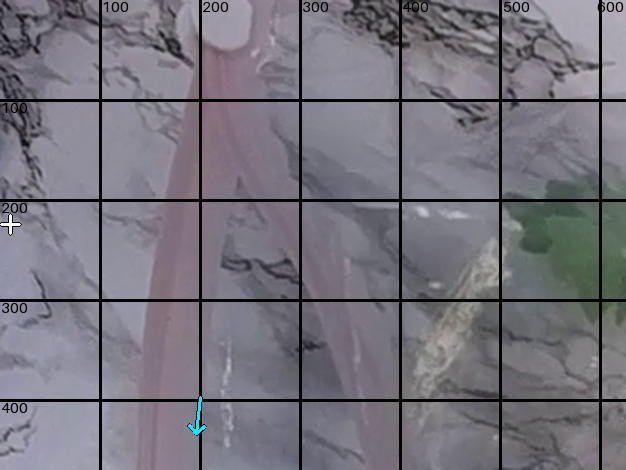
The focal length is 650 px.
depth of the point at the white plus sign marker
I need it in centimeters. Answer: Looking through the camera, the point at the white plus sign marker is about 20.5 cm away.
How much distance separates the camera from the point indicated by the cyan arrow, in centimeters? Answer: The camera's distance to the point indicated by the cyan arrow comes out to 18.3 cm.
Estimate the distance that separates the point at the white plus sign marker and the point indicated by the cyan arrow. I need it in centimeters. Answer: The direct distance between the point at the white plus sign marker and the point indicated by the cyan arrow works out to 9.4 cm.
